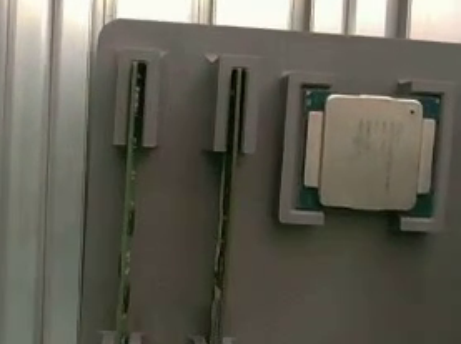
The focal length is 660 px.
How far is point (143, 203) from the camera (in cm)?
26.0
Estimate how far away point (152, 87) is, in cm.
23.5
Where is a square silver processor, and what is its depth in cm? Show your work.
Location: (371, 137)
Endpoints: (366, 210), (375, 97)
Span in pixels = sqrt((375 - 366)**2 + (210 - 97)**2) = 113 px
True span ~ 4.3 cm
Depth = focal length * true span / span in pixels = 660 * 4.3 / 113 = 25.1 cm
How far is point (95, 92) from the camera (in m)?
0.26
